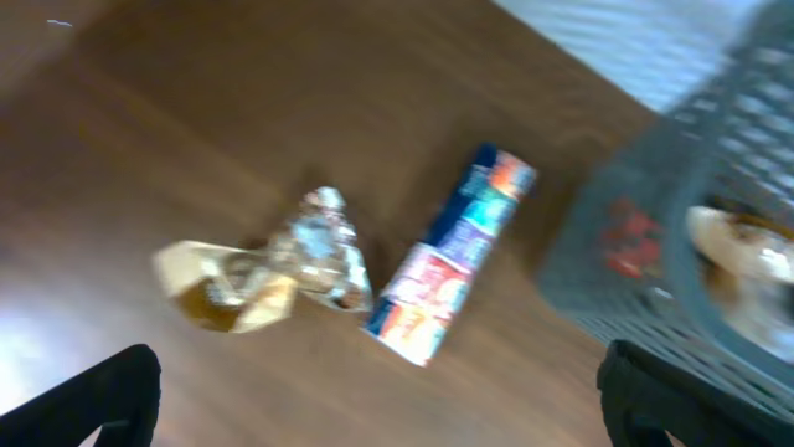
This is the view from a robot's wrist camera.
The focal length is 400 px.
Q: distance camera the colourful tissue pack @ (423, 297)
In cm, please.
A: 43.1 cm
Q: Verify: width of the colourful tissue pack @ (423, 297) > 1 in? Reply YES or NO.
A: YES
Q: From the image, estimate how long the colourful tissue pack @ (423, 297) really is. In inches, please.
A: 10.3 in
